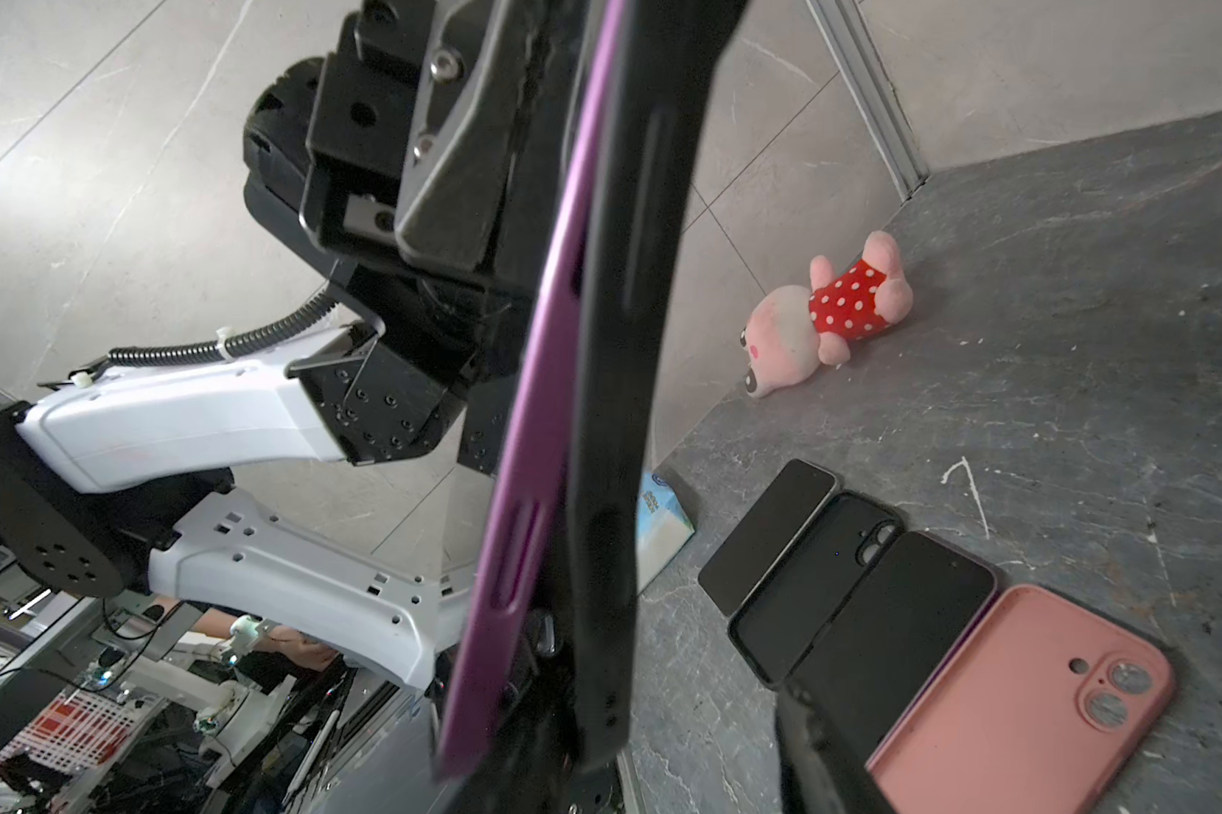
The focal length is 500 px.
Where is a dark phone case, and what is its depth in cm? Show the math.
Location: (774, 627)
Opposite edges: (747, 662), (875, 503)
Apparent span = sqrt((875 - 747)^2 + (662 - 503)^2) = 204 px
Physical span: about 15.1 cm
Distance from the camera = focal length * physical span / apparent span = 500 * 15.1 / 204 = 37.0 cm
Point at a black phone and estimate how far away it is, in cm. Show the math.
Location: (803, 485)
Opposite edges: (710, 597), (819, 467)
Apparent span = sqrt((819 - 710)^2 + (597 - 467)^2) = 170 px
Physical span: about 14.6 cm
Distance from the camera = focal length * physical span / apparent span = 500 * 14.6 / 170 = 42.9 cm
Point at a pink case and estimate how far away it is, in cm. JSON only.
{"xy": [995, 765], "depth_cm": 24.0}
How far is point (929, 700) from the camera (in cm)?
27.7
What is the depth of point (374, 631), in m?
0.360
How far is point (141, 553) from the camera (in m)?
0.314
